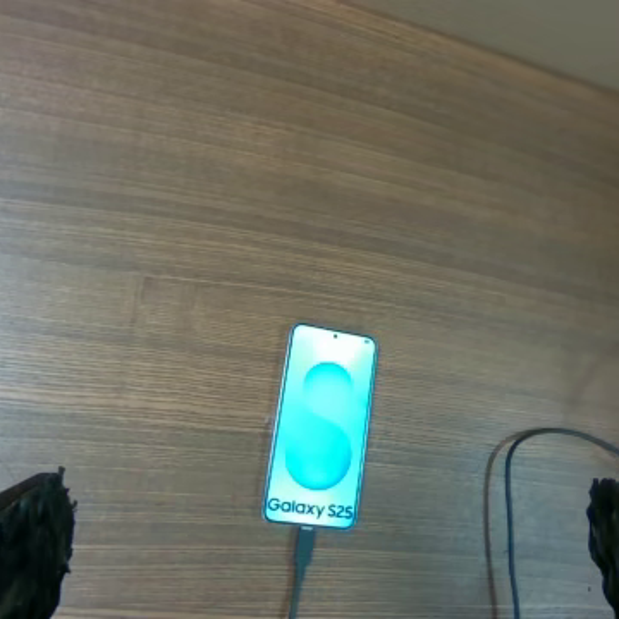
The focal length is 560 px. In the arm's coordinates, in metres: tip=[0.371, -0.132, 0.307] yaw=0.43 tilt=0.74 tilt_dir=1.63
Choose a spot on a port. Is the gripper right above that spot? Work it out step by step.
Port: at (310, 528)
Going straight down, the gripper lands at: (196, 455)
Error right in the image ≈ 0.084 m
Error up in the image ≈ -0.053 m
Image right, in the arm's axes = (cos(yaw), sin(yaw)) = (cos(0.43), sin(0.43)) = (0.909, 0.417)
Image up, in the arm's axes = (-sin(yaw), cos(yaw)) = (-0.417, 0.909)
Move = error right · image right + error up · image up = 0.084 · (0.909, 0.417) + (-0.053) · (-0.417, 0.909) = (0.098, -0.013) m
New position = tip + move = (0.371, -0.132) + (0.098, -0.013) = (0.469, -0.145) m
Distance to move = √(0.098² + (-0.013)²) = 0.099 m
Lined up (within 0.02 m)? 0.099 ≥ 0.02, so no
